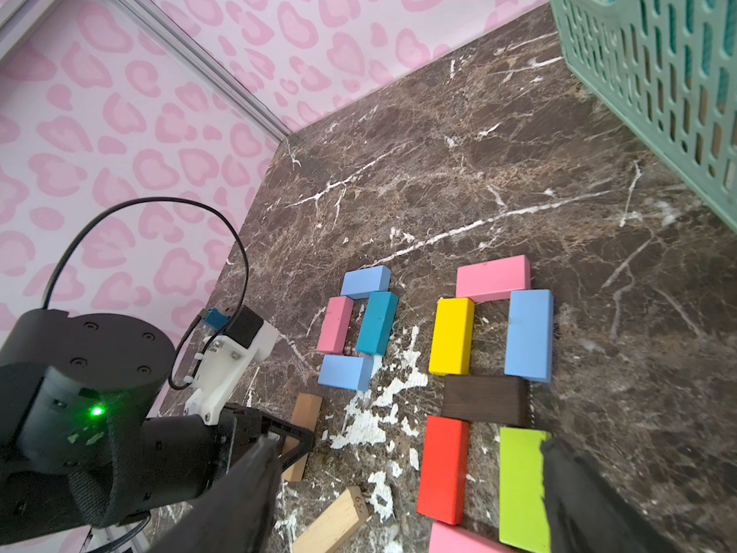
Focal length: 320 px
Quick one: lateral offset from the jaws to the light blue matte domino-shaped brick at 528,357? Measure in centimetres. 8.3 centimetres right
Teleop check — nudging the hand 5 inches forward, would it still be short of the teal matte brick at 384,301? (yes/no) yes
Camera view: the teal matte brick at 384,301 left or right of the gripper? left
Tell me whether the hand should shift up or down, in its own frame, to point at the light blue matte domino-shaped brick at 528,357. down
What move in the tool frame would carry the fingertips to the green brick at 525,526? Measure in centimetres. 6.8 centimetres right, 12.2 centimetres down, 4.7 centimetres forward
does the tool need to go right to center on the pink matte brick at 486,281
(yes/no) yes
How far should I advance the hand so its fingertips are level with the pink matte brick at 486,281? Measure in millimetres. 179 millimetres
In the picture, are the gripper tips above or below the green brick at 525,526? above
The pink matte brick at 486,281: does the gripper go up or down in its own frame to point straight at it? down
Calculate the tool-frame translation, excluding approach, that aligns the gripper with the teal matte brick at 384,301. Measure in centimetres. 2.7 centimetres left, 8.5 centimetres down
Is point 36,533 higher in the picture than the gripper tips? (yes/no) no
